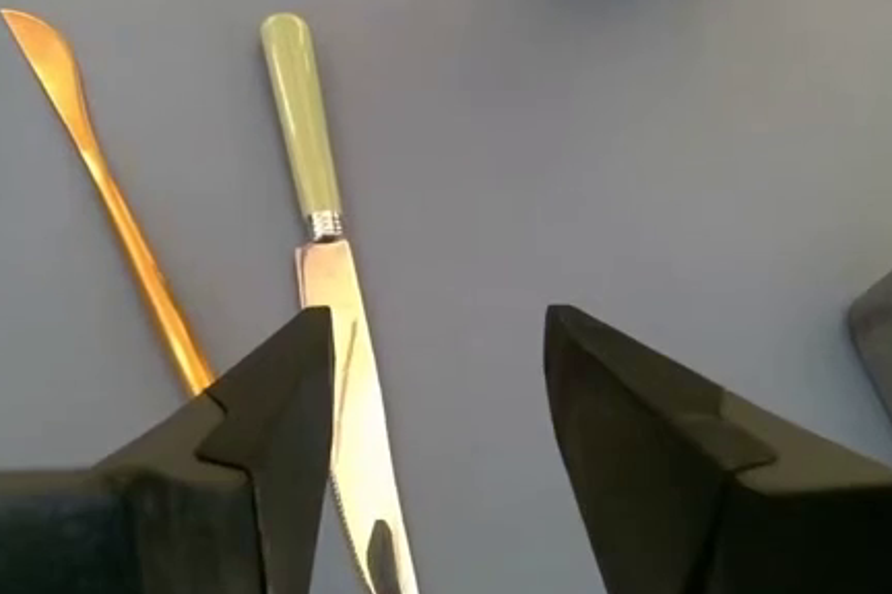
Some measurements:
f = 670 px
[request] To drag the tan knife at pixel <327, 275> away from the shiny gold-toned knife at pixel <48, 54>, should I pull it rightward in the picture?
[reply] yes
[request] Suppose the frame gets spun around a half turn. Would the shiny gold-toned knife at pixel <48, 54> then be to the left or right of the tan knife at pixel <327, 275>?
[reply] right
